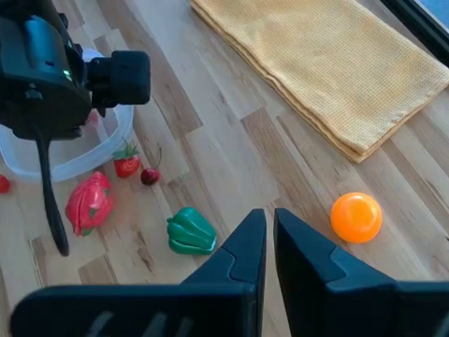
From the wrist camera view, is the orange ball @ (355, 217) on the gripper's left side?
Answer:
no
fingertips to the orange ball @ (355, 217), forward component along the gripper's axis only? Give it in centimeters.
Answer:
19.6
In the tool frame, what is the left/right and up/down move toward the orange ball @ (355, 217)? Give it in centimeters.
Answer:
11.5 right and 10.8 down
